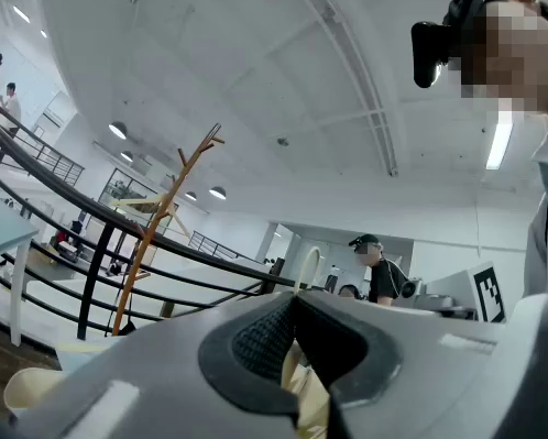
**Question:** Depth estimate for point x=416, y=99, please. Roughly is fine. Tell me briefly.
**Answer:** 138 centimetres or so.

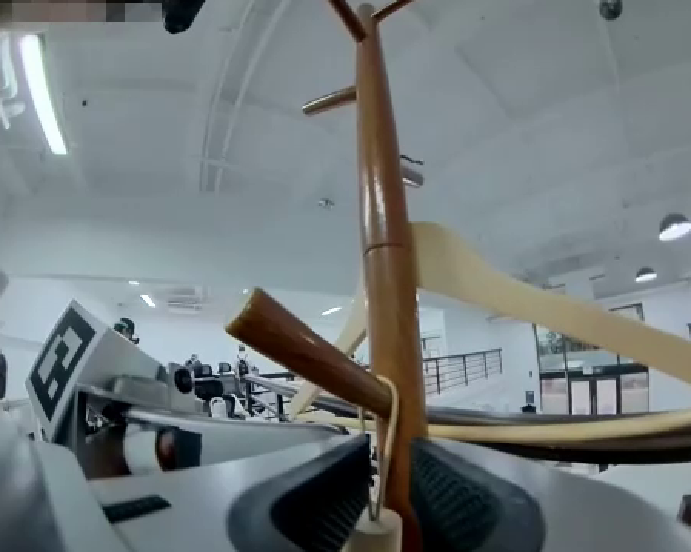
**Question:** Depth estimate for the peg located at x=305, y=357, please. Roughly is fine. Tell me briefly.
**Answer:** 8 centimetres or so.

